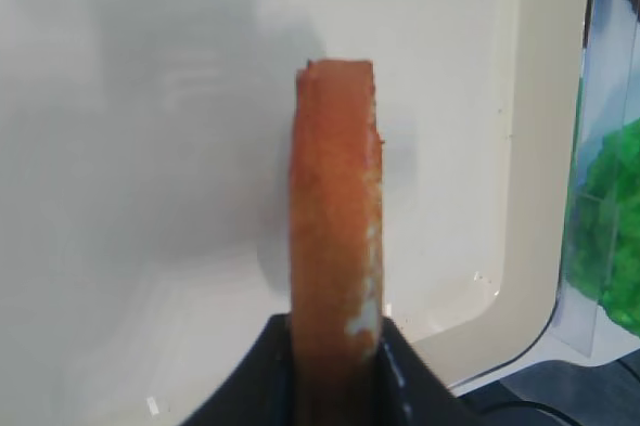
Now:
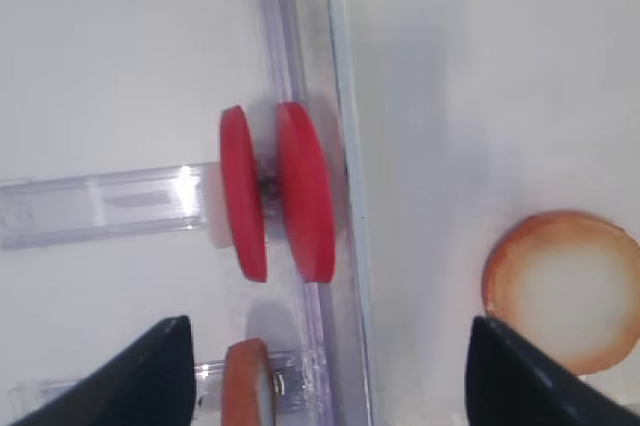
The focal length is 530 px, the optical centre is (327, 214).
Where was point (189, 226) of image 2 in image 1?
out of view
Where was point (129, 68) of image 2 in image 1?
out of view
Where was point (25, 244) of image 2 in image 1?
out of view
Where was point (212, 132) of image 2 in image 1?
out of view
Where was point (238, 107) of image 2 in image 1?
out of view
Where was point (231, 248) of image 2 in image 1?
out of view
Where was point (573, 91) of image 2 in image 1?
out of view
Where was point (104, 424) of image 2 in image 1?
on the gripper
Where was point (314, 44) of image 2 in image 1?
out of view
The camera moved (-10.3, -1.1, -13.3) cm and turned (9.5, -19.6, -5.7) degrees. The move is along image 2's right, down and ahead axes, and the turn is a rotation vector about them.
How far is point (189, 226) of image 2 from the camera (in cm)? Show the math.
Same point in image 1: out of view, so can't triangulate
Depth ~ 29.2 cm
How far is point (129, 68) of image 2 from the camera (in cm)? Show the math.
Same point in image 1: out of view, so can't triangulate
Depth ~ 27.3 cm
